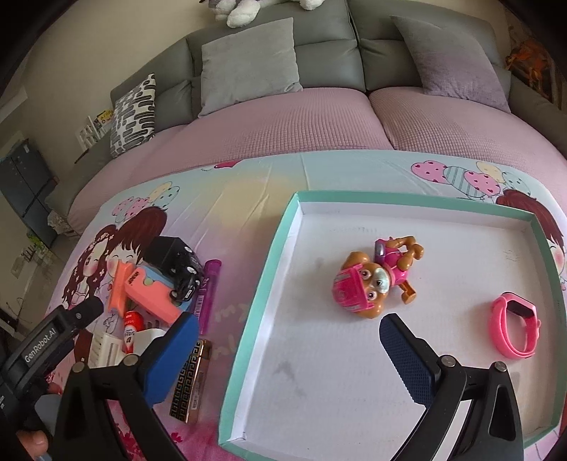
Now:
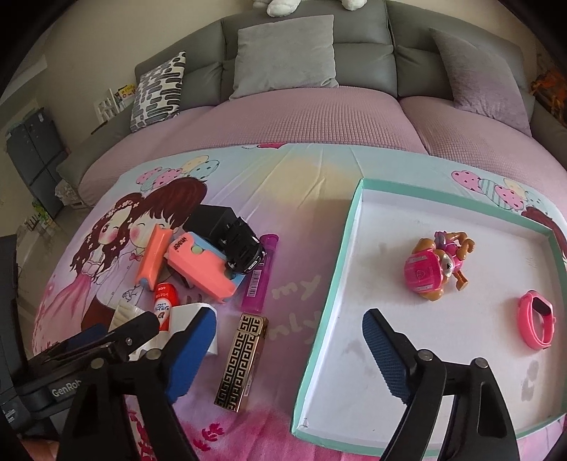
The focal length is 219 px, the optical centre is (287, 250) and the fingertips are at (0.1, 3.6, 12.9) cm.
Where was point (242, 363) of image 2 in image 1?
[187, 381]
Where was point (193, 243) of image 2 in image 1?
[145, 276]
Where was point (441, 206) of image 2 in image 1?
[390, 208]
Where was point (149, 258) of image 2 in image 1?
[115, 290]
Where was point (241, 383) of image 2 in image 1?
[187, 398]
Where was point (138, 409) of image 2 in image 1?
[121, 414]
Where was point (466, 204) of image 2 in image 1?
[420, 201]
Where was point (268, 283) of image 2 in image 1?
[211, 307]
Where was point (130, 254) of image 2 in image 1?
[108, 284]
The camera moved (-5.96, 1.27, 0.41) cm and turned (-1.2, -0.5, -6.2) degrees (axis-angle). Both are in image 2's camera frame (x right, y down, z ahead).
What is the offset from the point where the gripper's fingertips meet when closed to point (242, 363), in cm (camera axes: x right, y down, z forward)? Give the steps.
Same point in image 1: (187, 381)
Lens distortion: too large to triangulate
Depth ≈ 14.4 cm
Right of the camera ≈ -3.3 cm
Down from the camera ≈ 8.4 cm
Offset = (right, down, depth) − fingertips = (-3.3, 8.4, 14.4) − (0.1, 3.6, 12.9) = (-3.4, 4.8, 1.5) cm
Between the fingers? no
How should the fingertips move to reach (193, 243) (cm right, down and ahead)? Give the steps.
Same point in image 1: (145, 276)
Lens distortion: too large to triangulate
Depth ≈ 18.2 cm
Right of the camera ≈ -8.4 cm
Down from the camera ≈ -0.6 cm
Offset = (right, down, depth) − fingertips = (-8.4, -0.6, 18.2) − (0.1, 3.6, 12.9) = (-8.5, -4.2, 5.3) cm
Between the fingers? no
